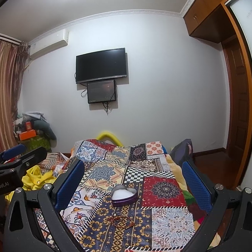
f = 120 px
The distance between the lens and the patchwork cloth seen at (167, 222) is 0.242 meters.
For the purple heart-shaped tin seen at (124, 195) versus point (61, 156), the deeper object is point (61, 156).
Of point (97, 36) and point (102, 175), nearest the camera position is point (102, 175).
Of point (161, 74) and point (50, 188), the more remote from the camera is point (161, 74).
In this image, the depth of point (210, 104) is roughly 1.542 meters.
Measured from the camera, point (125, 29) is 1.404 meters away.
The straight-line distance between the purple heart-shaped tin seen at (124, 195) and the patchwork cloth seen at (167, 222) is 0.190 meters.
